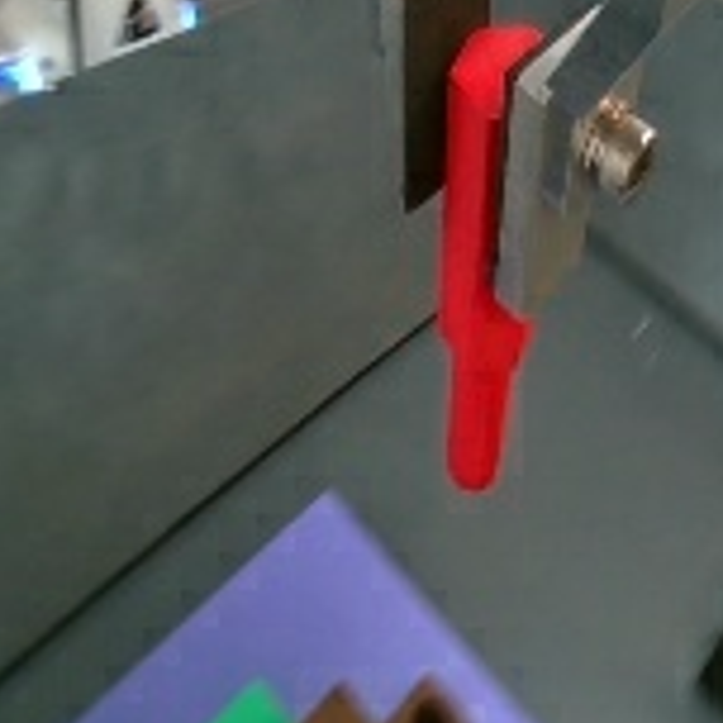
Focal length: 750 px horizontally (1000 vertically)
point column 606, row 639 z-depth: 44.4 centimeters
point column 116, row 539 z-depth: 44.9 centimeters
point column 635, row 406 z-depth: 55.5 centimeters
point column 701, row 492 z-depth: 51.1 centimeters
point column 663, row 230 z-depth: 63.2 centimeters
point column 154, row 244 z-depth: 46.9 centimeters
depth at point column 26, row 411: 42.6 centimeters
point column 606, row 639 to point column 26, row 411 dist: 35.1 centimeters
